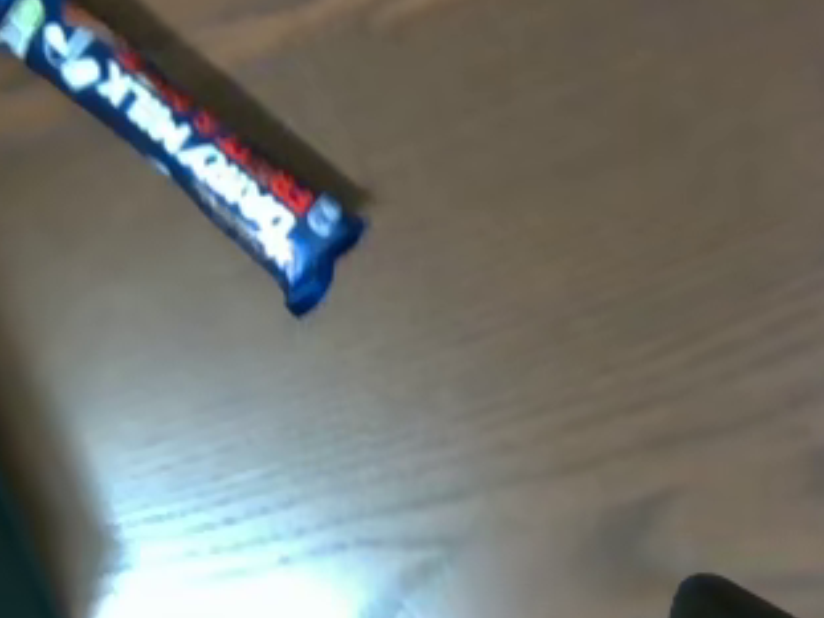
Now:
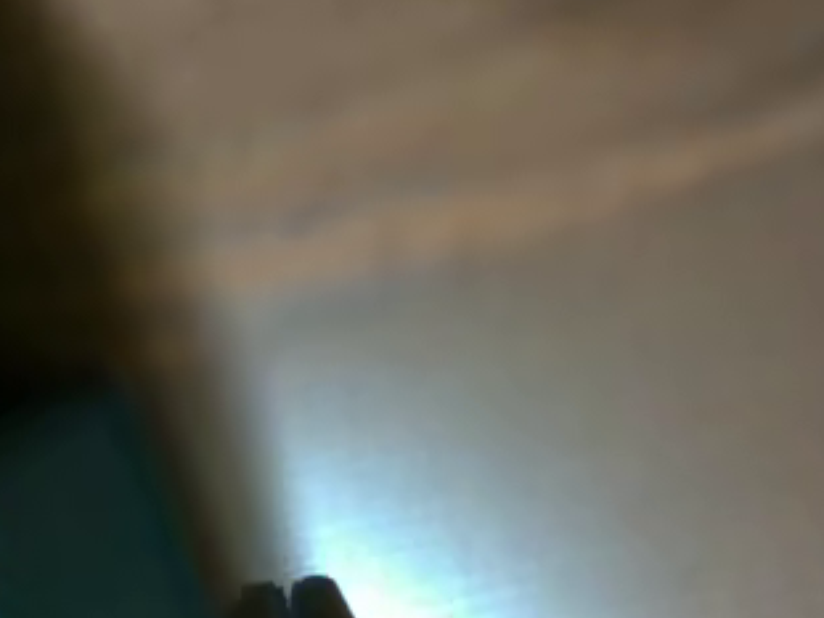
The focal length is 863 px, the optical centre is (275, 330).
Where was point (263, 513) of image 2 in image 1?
out of view
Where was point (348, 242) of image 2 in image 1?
[46, 94]
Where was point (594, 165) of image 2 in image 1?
[210, 32]
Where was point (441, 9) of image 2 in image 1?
out of view
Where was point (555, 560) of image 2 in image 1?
[207, 322]
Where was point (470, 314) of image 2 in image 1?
[135, 143]
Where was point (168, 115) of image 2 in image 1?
out of view
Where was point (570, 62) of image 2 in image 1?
out of view
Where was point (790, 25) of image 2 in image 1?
out of view
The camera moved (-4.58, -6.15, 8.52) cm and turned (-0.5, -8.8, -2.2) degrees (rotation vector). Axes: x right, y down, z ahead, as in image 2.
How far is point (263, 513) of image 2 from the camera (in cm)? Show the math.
Same point in image 1: out of view, so can't triangulate
Depth: about 22.5 cm
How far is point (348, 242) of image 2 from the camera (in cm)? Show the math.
Same point in image 1: (46, 94)
Lens distortion: small
Corrected for the turn = (46, 94) rotated by (0.5, 8.8, 2.2) degrees = (192, 87)
Shift in x = 192 - 348 = -156 px
Pixels from centre = 192 - 275 = -83 px
Depth = (focal length * move right - pixels from centre * move ahead) / shift = (863 * (-4.58) - (-83) * 8.52) / (-156) = (-3952.54 - (-707.16)) / (-156) = -3245.38 / (-156) = 20.8 cm
